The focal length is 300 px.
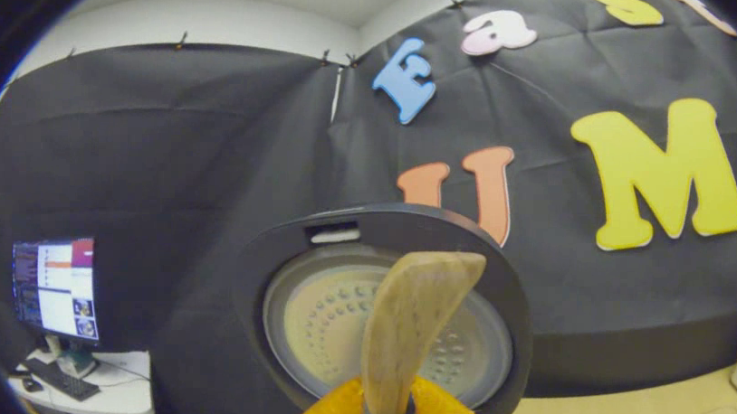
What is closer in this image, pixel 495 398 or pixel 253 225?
pixel 495 398

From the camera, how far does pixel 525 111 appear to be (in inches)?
25.77

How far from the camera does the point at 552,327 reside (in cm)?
50.4

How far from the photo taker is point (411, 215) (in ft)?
0.42

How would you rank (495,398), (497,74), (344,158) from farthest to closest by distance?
(344,158), (497,74), (495,398)

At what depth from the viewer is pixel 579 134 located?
1.761ft

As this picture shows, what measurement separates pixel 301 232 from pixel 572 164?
0.64 m

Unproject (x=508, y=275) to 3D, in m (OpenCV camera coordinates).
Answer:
(0.062, 0.032, 0.118)

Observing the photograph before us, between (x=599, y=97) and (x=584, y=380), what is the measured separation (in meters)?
0.74

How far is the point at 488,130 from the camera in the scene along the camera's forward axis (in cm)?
73.4

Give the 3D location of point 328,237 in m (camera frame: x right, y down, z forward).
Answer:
(-0.019, 0.016, 0.141)

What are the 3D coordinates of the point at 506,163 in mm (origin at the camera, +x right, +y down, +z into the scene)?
(336, -137, 680)

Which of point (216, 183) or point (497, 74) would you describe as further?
point (216, 183)

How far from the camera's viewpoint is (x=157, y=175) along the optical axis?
883 millimetres

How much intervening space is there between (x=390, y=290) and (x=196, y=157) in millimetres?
1037

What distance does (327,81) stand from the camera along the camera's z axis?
1.22 meters

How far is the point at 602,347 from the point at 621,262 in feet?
0.68

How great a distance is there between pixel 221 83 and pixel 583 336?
143.0cm

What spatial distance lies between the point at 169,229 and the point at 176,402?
2.314 feet

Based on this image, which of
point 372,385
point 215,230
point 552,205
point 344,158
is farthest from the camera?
point 344,158

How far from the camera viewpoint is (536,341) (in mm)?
523

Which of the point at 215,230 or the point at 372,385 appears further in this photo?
the point at 215,230

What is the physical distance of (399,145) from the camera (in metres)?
0.97
